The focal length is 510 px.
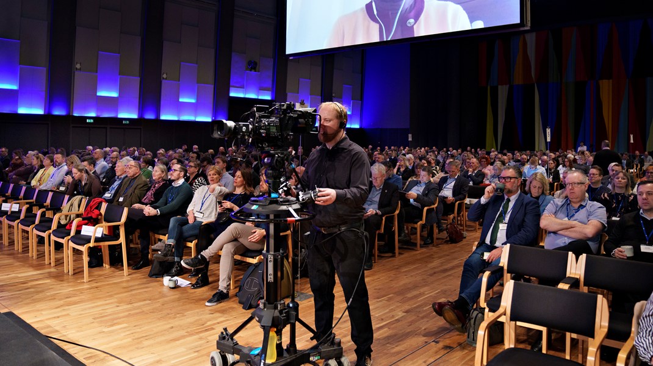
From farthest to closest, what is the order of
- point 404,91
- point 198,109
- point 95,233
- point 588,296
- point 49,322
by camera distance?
point 404,91
point 198,109
point 95,233
point 49,322
point 588,296

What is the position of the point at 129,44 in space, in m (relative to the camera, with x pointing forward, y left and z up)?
(14.48, 5.59, 3.93)

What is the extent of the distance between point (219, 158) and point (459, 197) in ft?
11.2

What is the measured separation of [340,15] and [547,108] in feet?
38.3

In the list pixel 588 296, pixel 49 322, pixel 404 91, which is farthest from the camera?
pixel 404 91

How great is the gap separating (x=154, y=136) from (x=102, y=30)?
3.21m

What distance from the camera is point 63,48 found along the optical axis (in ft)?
44.1

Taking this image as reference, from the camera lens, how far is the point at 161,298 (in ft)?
14.8

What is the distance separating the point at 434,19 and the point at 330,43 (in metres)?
2.24

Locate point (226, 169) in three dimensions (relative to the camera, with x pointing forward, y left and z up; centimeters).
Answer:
(825, 161, 21)

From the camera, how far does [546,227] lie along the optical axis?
3822 millimetres

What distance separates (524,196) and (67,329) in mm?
3598

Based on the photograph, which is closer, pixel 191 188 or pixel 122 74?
pixel 191 188

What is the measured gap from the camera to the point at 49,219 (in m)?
6.16

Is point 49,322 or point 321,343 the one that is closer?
point 321,343

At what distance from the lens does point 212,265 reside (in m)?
5.80

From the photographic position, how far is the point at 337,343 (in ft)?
9.04

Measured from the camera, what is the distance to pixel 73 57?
1362 cm

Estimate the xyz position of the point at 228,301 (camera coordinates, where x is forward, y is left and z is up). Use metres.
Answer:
(4.46, 0.85, -1.03)

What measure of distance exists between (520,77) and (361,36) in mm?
11656

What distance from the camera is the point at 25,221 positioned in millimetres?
6117

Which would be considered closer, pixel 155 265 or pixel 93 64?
pixel 155 265

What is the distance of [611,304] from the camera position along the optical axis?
345 centimetres
